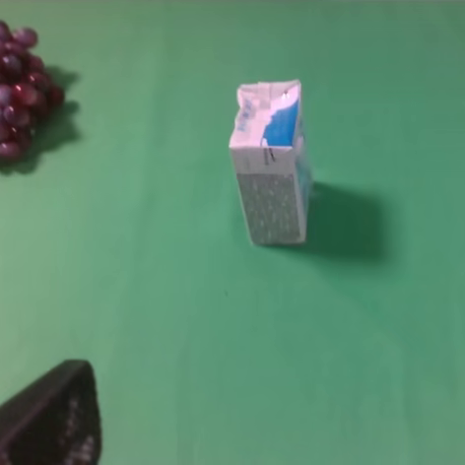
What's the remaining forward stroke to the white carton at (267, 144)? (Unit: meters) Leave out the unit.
0.266

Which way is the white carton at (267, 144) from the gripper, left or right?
left

